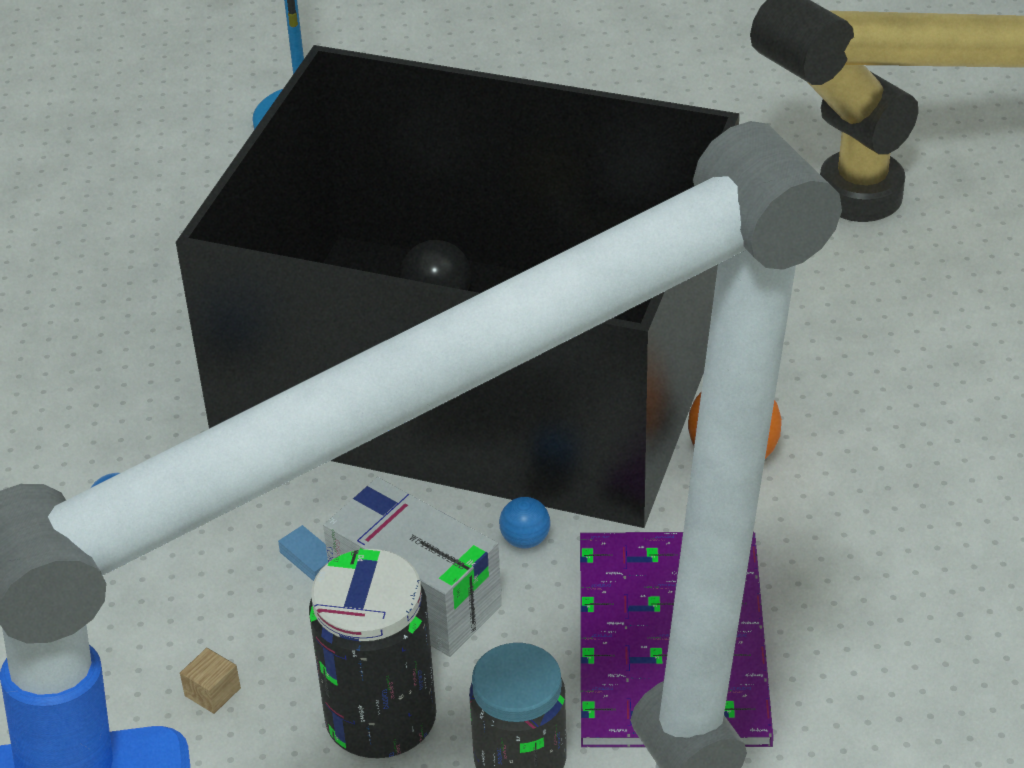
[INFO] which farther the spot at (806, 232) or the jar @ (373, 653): jar @ (373, 653)
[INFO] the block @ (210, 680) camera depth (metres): 1.60
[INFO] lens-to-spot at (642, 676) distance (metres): 1.61
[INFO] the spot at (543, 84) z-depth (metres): 1.85
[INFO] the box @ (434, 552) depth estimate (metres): 1.63
